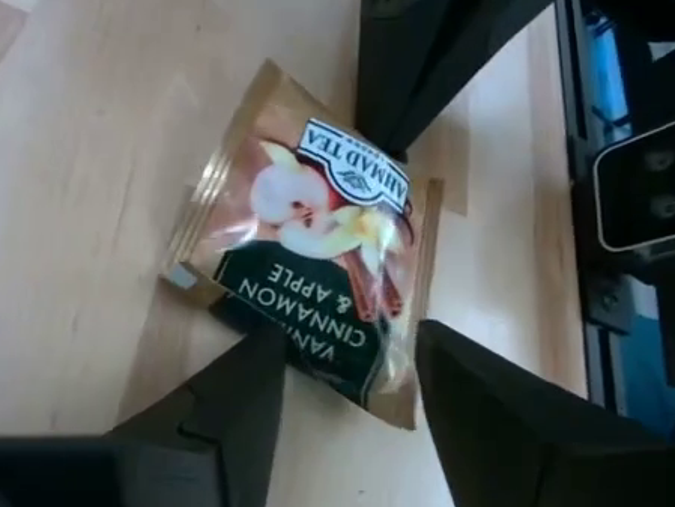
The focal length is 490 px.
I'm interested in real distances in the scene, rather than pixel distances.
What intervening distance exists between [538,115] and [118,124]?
16.5 cm

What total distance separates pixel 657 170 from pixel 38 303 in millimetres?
194

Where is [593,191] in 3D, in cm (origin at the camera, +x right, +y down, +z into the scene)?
(9.9, -2.4, 19.4)

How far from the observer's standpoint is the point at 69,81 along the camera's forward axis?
0.343 ft

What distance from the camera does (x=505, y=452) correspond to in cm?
6.9

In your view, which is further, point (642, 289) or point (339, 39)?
point (642, 289)

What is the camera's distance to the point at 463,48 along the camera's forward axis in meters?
0.13

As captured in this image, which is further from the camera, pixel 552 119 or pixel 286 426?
pixel 552 119

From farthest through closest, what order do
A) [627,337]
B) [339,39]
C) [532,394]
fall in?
[627,337]
[339,39]
[532,394]

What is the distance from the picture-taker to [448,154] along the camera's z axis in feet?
0.55

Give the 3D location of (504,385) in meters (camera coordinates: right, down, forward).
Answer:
(0.025, 0.020, 0.074)

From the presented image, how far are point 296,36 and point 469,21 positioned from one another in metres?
0.05

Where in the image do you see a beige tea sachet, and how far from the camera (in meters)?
(313, 242), 0.102 meters

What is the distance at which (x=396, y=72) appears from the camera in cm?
13.4

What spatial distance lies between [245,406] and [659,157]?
0.18 meters

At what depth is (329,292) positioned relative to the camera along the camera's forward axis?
0.334ft

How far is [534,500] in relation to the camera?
0.204 ft

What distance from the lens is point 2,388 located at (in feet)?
0.26
